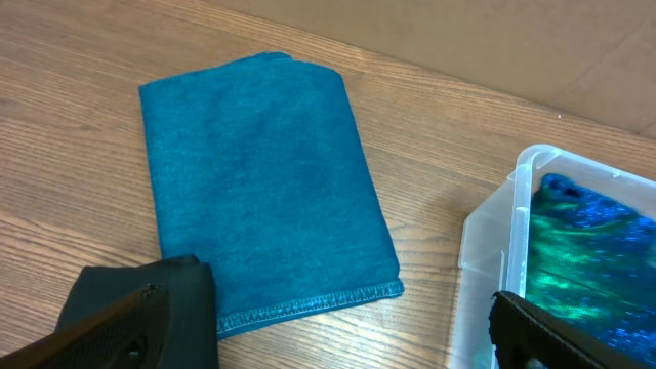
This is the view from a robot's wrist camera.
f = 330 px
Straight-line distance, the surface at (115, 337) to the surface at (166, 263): 24.2 cm.
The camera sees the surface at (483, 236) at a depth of 34.6 cm.
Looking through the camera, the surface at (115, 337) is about 7.2 cm away.
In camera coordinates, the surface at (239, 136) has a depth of 35.2 cm.
